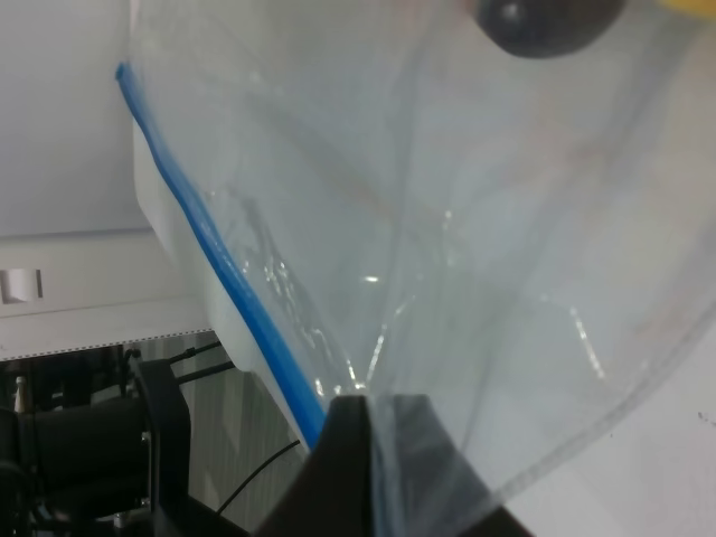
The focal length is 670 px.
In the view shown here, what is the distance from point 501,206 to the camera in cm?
26.3

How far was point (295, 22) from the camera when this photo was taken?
16.09 inches

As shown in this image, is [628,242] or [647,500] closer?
[647,500]

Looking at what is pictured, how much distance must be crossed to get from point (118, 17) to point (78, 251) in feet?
2.716

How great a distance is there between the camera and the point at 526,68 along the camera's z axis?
9.84 inches

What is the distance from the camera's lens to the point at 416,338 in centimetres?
30.8

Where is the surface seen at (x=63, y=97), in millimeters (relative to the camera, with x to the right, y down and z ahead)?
(-358, -214, 834)

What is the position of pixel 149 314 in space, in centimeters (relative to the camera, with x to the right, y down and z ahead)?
(-50.3, 10.3, 164.7)

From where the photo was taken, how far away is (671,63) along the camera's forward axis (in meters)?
0.199

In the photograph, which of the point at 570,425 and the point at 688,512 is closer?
the point at 688,512

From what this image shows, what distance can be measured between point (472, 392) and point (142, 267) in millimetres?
1431

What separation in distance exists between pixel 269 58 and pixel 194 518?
38.0 cm

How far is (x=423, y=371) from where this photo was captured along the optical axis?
0.993 ft

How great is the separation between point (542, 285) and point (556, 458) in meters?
0.061

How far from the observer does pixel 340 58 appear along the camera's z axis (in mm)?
370

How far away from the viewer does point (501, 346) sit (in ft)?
0.864
